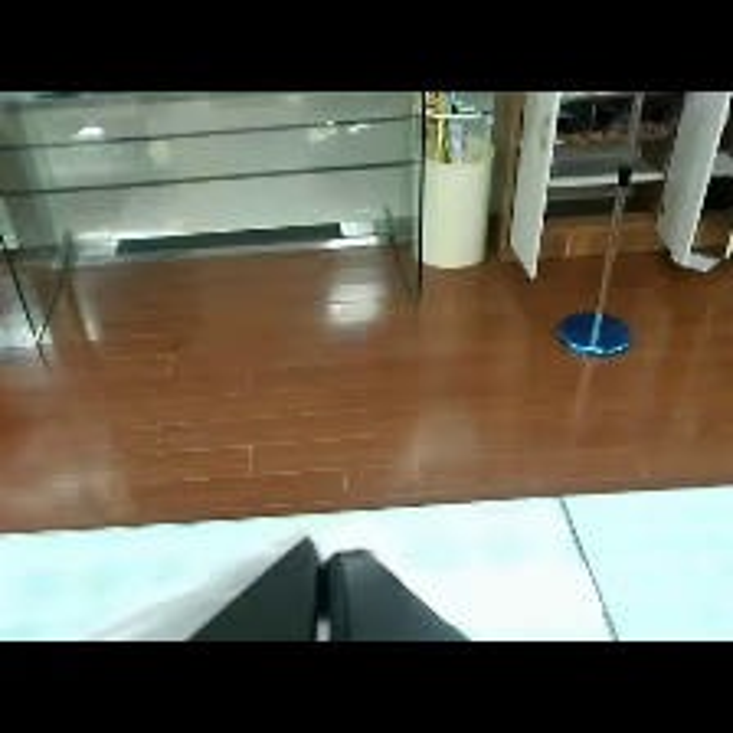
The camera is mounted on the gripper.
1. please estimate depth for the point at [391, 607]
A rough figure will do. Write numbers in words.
one hundred forty-six millimetres
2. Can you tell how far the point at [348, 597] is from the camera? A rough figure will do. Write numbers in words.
one hundred fifty-six millimetres
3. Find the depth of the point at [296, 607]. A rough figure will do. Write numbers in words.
one hundred forty-seven millimetres
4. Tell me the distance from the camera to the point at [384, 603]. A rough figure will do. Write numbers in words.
one hundred forty-seven millimetres
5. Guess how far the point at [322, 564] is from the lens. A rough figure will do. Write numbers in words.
one hundred seventy-nine millimetres
